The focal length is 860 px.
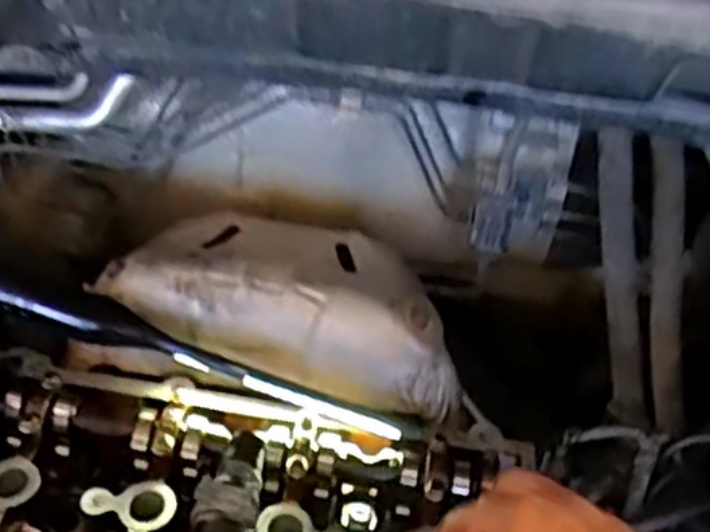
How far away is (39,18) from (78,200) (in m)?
0.27

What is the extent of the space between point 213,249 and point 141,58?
0.16 m

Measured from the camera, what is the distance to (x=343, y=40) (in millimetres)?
517

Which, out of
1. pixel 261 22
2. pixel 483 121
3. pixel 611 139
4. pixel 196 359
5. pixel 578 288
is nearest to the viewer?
pixel 261 22

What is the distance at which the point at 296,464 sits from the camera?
1.897 feet

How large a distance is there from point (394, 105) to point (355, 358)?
219 mm

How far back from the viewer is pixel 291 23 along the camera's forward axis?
1.687 ft

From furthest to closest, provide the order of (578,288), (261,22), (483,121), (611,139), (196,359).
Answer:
1. (578,288)
2. (483,121)
3. (611,139)
4. (196,359)
5. (261,22)

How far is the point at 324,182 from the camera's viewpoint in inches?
31.71

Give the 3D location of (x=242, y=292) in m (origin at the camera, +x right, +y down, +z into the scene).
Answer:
(-0.084, 0.020, 0.639)

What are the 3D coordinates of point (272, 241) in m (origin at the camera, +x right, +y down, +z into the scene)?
(-0.068, -0.020, 0.705)

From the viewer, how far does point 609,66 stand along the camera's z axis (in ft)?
1.63

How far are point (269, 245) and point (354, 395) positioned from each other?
142mm

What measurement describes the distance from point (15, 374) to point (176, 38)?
282 mm

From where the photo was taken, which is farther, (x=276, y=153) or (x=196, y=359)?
(x=276, y=153)

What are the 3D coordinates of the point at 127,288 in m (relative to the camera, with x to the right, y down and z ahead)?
(-0.168, 0.016, 0.630)

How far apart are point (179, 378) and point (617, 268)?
363mm

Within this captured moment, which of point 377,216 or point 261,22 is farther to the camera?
point 377,216

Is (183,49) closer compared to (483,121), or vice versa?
(183,49)

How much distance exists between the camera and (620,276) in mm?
710

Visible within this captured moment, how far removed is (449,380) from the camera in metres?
0.65

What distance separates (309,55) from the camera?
535mm

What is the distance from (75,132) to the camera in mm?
709
